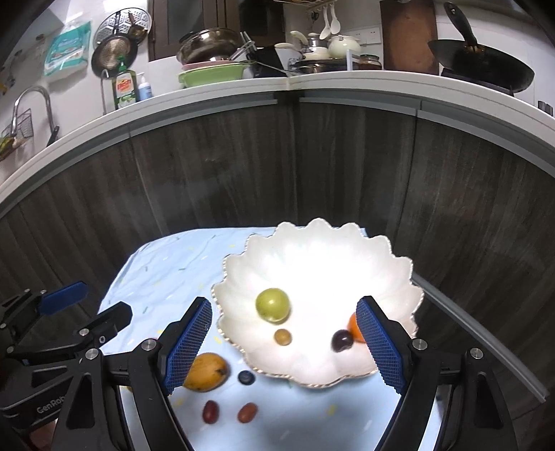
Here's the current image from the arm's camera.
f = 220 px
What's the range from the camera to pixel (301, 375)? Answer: 19.7cm or so.
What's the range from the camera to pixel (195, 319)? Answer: 9.1cm or so.
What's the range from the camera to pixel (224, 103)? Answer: 48.5cm or so.
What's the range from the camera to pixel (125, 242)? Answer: 50.1cm or so.
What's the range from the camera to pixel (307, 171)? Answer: 63.5cm or so.
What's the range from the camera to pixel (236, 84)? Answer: 45.8cm or so.
